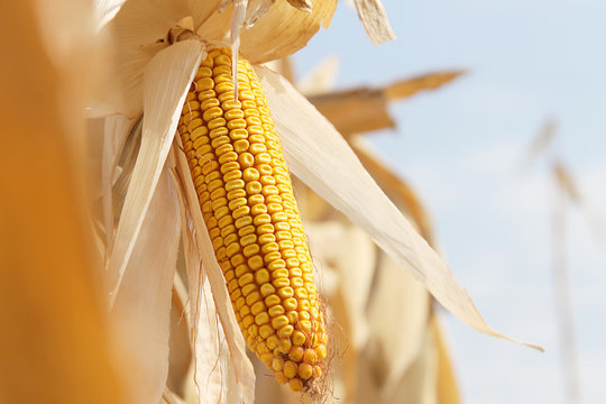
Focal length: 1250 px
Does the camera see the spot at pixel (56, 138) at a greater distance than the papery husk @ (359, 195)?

nope

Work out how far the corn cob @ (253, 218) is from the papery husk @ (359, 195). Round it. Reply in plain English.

distance from the corn cob @ (253, 218) to the papery husk @ (359, 195) is roughly 3 inches

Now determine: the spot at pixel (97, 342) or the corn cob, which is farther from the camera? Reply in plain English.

When the spot at pixel (97, 342) and the corn cob are compared by camera distance, the farther is the corn cob.

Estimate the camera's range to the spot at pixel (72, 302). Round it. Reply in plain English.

The z-distance from the camera to the spot at pixel (72, 302) is 12 inches.

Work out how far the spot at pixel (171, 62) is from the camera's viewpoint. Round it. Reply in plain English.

As far as I can tell, the spot at pixel (171, 62) is 27 inches from the camera.

